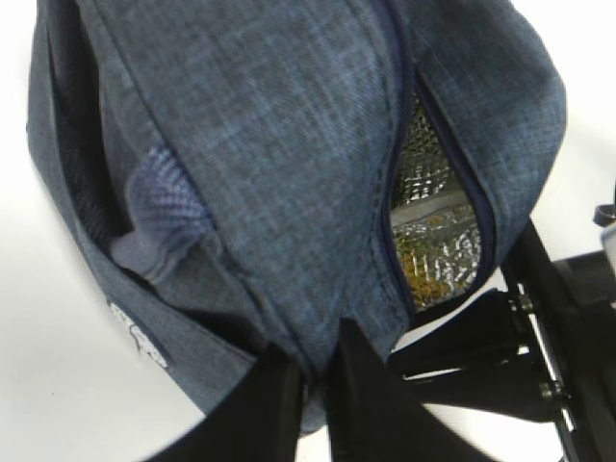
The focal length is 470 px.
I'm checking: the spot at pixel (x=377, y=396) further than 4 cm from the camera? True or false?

True

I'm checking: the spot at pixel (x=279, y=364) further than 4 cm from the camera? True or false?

True

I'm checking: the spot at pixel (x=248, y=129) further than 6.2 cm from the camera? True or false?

True

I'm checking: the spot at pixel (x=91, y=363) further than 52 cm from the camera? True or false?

False

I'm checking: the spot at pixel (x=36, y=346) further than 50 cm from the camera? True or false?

False

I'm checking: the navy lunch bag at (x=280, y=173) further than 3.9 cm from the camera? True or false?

True

